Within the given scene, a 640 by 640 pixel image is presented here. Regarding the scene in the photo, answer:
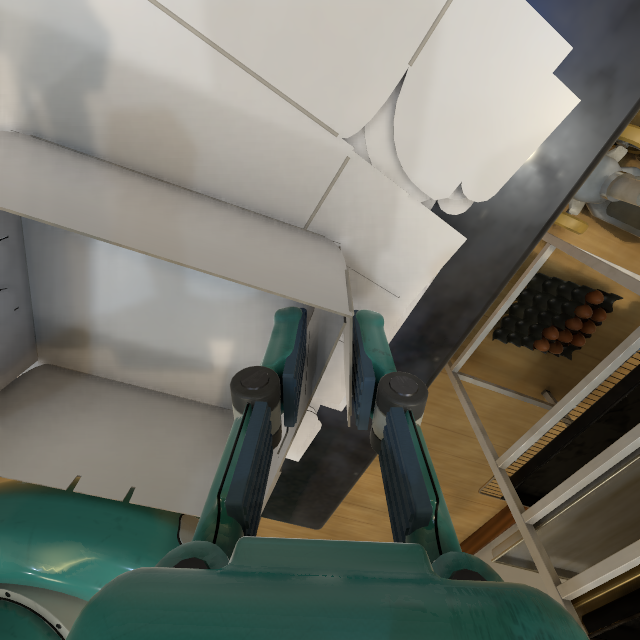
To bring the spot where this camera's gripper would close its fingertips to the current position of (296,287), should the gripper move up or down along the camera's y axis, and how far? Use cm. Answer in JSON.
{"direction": "up", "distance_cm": 2.3}

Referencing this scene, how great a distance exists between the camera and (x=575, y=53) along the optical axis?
0.121 meters

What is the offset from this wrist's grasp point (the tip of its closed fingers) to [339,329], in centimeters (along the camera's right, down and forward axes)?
(0.3, -1.0, -3.1)

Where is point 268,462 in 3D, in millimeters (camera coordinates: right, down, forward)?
(-15, 42, 100)

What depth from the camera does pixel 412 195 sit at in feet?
0.475

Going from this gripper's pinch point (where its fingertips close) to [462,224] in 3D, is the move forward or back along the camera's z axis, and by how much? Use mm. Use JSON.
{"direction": "forward", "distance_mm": 18}

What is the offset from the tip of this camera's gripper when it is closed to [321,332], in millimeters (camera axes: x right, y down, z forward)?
(-3, -8, -2)

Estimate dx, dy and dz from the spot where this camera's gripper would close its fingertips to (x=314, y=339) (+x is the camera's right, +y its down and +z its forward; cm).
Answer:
(-0.5, -0.5, 0.9)

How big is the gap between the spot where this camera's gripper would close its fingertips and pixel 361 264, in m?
0.050

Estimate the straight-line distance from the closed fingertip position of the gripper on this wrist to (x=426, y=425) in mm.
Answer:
1368

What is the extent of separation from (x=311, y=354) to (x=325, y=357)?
0.097ft

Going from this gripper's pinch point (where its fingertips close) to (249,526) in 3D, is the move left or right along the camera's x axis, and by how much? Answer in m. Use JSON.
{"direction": "left", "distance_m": 0.019}

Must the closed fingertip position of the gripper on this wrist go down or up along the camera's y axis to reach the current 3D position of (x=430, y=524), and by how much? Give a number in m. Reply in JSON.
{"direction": "down", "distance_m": 0.031}

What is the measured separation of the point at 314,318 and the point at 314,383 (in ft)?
0.168

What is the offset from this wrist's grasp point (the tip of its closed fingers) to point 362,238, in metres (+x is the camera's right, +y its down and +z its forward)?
(0.016, -0.050, 0.019)

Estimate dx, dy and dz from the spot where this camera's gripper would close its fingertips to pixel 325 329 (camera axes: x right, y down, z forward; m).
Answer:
(-0.001, -0.009, -0.009)

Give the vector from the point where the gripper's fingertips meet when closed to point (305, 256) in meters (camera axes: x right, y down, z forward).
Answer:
(-0.009, -0.037, -0.010)

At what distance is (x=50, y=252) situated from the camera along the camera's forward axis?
0.160m

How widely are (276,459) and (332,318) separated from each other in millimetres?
74

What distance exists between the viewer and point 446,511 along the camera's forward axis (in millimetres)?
78
